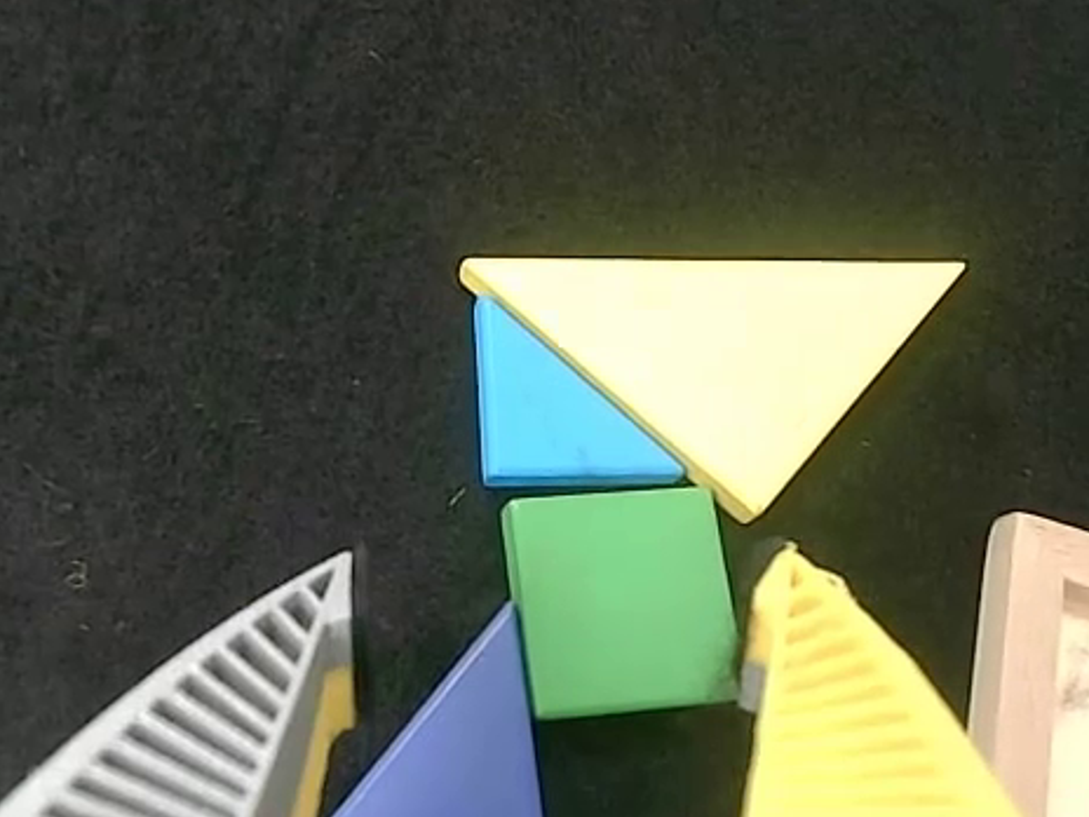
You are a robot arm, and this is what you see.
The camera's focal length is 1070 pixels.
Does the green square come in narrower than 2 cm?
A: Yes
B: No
B
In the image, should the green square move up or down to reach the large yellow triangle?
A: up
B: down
A
